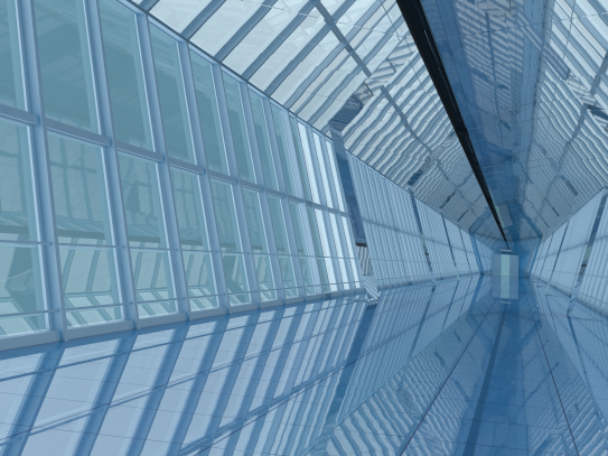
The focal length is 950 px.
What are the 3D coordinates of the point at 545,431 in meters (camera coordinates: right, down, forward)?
(1.65, 1.32, 7.06)

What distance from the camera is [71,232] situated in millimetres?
33486

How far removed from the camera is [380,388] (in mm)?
8695

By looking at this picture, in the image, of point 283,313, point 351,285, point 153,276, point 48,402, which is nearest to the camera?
point 48,402

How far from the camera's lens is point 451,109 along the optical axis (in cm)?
1737

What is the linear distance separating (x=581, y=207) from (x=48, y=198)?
34.6 meters

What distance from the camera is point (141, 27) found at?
1486cm

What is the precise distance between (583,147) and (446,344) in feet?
41.7

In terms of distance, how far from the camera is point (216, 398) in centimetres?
751

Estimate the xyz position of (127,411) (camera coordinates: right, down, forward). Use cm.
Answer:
(-112, 110, 669)

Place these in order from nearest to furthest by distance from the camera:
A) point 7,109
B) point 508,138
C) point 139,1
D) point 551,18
point 7,109 → point 551,18 → point 139,1 → point 508,138

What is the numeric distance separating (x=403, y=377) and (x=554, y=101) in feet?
28.5

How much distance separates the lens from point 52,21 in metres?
38.0

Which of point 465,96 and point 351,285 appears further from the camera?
point 351,285

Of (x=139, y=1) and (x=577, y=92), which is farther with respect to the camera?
(x=577, y=92)

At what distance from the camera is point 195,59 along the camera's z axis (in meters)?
36.2

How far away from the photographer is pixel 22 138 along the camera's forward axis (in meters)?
36.2

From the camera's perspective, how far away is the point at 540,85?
15036mm

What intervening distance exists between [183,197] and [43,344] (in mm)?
22347

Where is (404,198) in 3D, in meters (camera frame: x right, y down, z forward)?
(4.50, -1.31, 43.59)

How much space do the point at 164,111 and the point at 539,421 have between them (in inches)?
1102

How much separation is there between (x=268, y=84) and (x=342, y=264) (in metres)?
6.14

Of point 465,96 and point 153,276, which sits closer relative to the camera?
point 465,96
